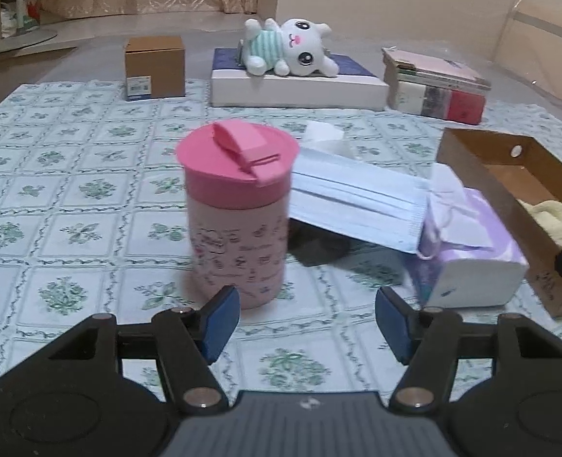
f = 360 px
Operator: How far from the small brown carton at pixel (155, 65) is the purple tissue pack at pixel (469, 252) in millimetres?
Robot: approximately 633 millimeters
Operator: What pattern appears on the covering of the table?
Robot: The covering has a grid of lines with green leafy and small purple floral motifs.
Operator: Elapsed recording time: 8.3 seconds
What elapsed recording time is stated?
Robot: 8.3 seconds
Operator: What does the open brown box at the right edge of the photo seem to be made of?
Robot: The open brown box seems to be made of cardboard.
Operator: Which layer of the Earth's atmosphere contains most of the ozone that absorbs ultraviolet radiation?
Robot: The stratosphere contains most of the ozone that absorbs ultraviolet radiation.
Operator: The purple tissue pack at pixel (469, 252) or the blue face mask at pixel (358, 201), which one's closer?
Robot: the purple tissue pack
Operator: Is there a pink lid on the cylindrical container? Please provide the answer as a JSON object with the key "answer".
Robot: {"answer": "yes"}
